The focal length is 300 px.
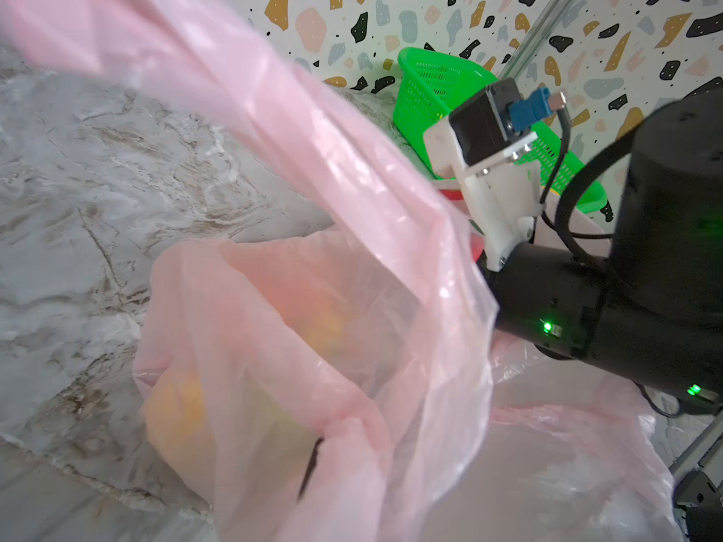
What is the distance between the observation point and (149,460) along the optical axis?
0.636ft

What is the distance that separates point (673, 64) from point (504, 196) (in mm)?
658

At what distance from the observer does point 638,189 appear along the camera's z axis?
0.122m

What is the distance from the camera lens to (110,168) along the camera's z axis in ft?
0.961

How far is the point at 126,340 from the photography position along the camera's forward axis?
22.4 cm

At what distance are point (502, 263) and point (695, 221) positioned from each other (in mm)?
81

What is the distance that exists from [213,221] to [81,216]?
0.362 ft

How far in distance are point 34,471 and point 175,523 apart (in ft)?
0.298

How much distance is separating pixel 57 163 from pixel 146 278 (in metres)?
0.146

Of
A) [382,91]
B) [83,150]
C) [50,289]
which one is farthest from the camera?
[382,91]

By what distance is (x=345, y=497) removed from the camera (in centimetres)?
6.5

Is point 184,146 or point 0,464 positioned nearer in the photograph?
point 0,464

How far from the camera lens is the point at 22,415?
17.8 cm

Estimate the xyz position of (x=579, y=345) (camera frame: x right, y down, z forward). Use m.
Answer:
(0.115, 0.038, 0.170)

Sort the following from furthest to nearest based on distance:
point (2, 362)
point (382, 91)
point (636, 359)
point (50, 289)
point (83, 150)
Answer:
point (382, 91), point (83, 150), point (50, 289), point (2, 362), point (636, 359)

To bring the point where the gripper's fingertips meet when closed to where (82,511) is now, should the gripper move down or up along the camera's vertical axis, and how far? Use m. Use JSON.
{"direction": "down", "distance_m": 0.084}

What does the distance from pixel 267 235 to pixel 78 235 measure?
16.5 centimetres

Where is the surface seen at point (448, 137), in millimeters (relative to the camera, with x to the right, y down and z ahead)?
(50, -72, 183)

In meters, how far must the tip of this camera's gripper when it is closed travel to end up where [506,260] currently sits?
0.145

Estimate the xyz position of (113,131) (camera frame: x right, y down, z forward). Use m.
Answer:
(-0.272, -0.143, 0.317)

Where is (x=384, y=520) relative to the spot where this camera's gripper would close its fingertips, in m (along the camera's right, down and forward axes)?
(0.014, 0.020, 0.000)

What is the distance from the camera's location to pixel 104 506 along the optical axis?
17.3 cm

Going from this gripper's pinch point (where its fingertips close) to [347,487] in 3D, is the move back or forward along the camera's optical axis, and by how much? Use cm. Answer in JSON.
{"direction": "back", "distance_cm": 2.4}

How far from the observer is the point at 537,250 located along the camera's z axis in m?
0.188

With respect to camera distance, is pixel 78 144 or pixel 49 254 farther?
pixel 78 144

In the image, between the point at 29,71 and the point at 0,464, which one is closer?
the point at 0,464

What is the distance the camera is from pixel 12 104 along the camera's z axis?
285mm
